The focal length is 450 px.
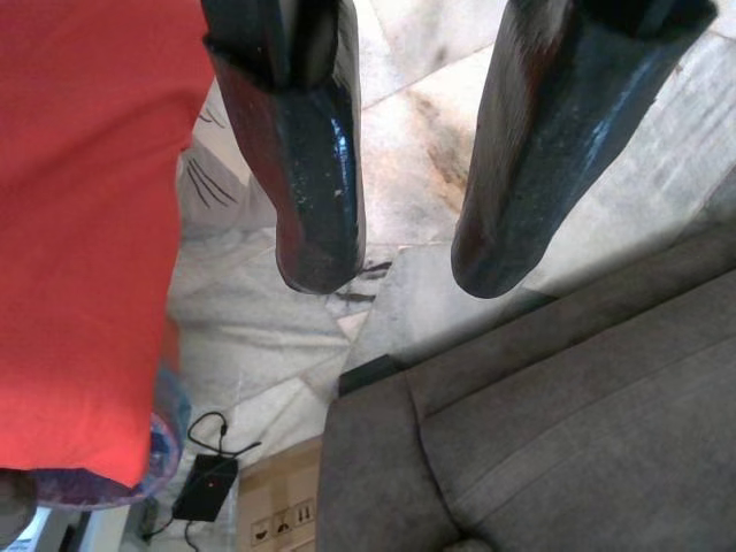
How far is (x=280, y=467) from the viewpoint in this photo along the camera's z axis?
1.057 m

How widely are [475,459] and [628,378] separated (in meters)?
0.252

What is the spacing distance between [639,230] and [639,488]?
20.58 inches

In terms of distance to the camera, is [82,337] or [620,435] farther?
[620,435]

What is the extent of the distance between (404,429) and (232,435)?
1.496 ft

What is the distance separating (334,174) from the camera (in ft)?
0.198

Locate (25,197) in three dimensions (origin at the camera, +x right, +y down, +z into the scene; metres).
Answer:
(-0.219, -0.052, 0.286)

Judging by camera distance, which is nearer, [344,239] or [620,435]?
[344,239]

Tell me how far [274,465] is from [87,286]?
0.868m

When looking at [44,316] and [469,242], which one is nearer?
[469,242]

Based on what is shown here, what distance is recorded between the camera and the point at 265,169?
2.45 inches

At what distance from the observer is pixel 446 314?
3.122 ft

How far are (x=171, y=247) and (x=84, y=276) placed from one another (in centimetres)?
9.1

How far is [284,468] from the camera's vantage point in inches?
41.29

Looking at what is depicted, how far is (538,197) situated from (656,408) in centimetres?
70.1

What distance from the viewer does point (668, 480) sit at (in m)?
0.621

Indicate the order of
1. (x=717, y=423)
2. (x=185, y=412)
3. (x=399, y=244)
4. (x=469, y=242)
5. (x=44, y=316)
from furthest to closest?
(x=399, y=244) → (x=185, y=412) → (x=717, y=423) → (x=44, y=316) → (x=469, y=242)

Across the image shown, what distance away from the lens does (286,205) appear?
6.6cm

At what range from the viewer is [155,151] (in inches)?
15.34

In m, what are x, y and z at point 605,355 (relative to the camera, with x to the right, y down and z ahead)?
(0.366, 0.119, 0.706)

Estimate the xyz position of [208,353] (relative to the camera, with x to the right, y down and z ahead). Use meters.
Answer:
(-0.325, 0.148, 0.905)

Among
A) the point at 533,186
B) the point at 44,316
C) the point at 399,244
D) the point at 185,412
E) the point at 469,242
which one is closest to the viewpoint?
the point at 533,186

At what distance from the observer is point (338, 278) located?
0.093m
